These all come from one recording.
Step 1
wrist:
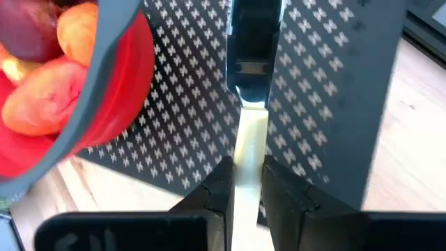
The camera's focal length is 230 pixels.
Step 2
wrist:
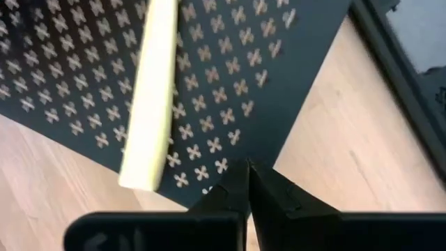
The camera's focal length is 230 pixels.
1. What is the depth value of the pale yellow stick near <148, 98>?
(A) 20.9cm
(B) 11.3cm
(B) 11.3cm
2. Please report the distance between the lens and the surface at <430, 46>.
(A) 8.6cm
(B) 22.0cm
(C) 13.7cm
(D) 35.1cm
(B) 22.0cm
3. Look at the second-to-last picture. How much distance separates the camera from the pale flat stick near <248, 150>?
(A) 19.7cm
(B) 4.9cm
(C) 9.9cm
(C) 9.9cm
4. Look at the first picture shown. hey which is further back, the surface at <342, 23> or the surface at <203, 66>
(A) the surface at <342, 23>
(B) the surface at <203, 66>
(B) the surface at <203, 66>
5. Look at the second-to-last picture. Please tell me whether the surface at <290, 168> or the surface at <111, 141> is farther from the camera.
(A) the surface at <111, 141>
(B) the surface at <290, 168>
(A) the surface at <111, 141>
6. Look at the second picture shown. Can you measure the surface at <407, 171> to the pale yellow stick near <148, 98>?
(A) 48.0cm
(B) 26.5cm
(B) 26.5cm
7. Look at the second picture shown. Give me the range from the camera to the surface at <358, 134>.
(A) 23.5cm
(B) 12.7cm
(A) 23.5cm
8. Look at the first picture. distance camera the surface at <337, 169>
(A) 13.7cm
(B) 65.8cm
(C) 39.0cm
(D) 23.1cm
(A) 13.7cm
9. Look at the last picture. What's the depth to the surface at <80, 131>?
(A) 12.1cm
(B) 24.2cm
(A) 12.1cm
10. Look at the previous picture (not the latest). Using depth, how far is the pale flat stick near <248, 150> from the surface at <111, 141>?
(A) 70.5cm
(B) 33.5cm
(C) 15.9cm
(C) 15.9cm
